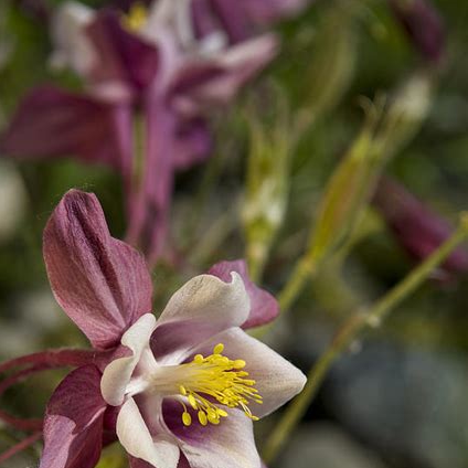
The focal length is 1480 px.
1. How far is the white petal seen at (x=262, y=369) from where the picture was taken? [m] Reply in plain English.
The white petal seen at (x=262, y=369) sits about 0.231 m away.
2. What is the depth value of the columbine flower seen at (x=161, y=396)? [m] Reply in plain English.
The camera is 0.232 m from the columbine flower seen at (x=161, y=396).
